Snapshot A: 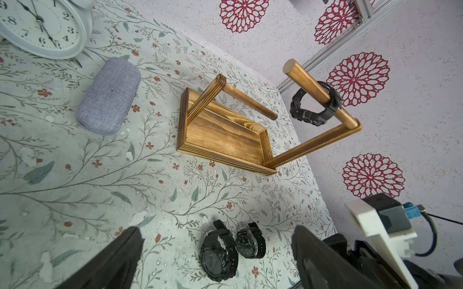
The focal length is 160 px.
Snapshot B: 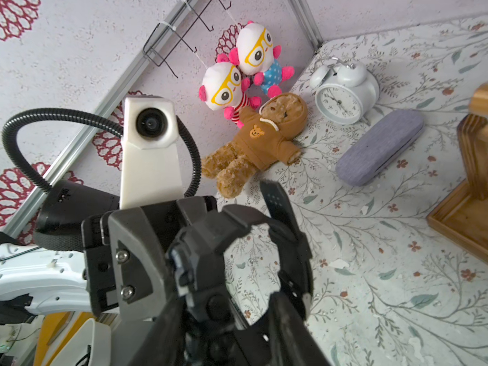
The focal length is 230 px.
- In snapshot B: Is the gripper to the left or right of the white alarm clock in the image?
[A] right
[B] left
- B
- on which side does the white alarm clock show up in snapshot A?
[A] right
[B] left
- B
